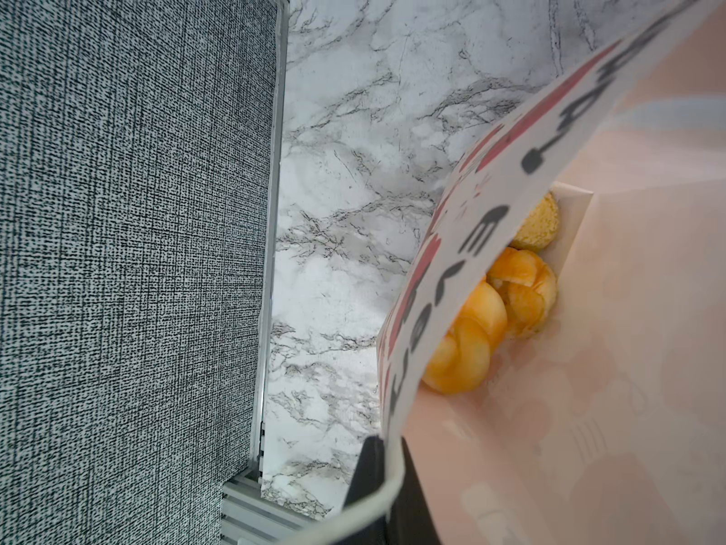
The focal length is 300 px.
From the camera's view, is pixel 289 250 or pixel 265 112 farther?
pixel 265 112

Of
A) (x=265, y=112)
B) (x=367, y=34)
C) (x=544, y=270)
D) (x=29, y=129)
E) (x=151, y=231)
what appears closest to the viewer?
(x=544, y=270)

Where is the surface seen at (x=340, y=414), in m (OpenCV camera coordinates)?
(-0.026, 0.167, 0.379)

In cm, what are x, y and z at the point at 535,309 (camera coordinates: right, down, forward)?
(12.4, 2.5, 21.2)

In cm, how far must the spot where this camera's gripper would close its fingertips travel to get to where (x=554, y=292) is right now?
19.0

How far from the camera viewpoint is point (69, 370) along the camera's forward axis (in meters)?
0.293

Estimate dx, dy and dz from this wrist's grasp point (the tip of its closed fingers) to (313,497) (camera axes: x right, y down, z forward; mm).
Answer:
(-69, 220, 297)

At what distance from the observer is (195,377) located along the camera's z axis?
15.98 inches

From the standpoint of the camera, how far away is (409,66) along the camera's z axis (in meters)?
0.356

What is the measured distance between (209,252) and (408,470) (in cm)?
40.7

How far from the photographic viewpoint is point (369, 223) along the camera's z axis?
1.215 ft

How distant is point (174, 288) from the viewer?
0.377 meters

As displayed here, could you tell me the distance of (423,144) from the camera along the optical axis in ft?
1.139

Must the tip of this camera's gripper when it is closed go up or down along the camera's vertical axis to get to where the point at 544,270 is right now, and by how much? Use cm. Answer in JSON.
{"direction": "up", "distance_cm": 5.4}

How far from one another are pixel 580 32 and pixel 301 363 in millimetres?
458

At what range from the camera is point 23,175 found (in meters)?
0.260

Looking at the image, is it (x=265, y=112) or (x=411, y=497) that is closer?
(x=411, y=497)

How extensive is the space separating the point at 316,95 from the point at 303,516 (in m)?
0.515

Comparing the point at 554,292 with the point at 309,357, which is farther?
the point at 309,357

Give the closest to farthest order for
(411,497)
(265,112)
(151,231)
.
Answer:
(411,497) < (151,231) < (265,112)

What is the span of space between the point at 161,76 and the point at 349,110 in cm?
20.6

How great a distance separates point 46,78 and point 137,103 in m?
0.068

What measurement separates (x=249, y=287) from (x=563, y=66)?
0.467 m

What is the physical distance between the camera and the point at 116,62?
0.310 m

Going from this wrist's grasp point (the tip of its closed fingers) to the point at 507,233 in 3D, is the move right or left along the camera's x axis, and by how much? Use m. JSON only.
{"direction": "right", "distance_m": 0.028}

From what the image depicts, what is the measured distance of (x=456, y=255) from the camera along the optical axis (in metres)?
0.083

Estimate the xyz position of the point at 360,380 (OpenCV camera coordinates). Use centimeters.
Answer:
(-0.1, 12.4, 36.9)
